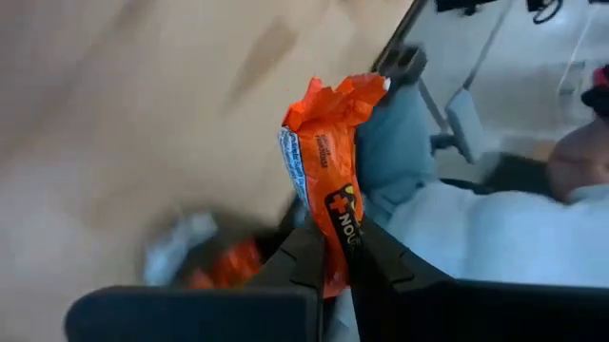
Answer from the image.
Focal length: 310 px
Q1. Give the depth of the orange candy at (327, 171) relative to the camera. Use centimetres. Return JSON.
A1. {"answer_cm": 8.0}

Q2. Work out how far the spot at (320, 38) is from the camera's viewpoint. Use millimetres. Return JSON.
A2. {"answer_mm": 334}

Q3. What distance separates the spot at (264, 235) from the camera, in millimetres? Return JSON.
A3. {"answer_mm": 342}

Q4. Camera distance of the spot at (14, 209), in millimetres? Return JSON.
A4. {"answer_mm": 206}

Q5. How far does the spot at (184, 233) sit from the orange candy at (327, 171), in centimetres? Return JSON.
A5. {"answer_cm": 24.3}

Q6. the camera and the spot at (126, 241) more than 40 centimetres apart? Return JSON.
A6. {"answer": false}

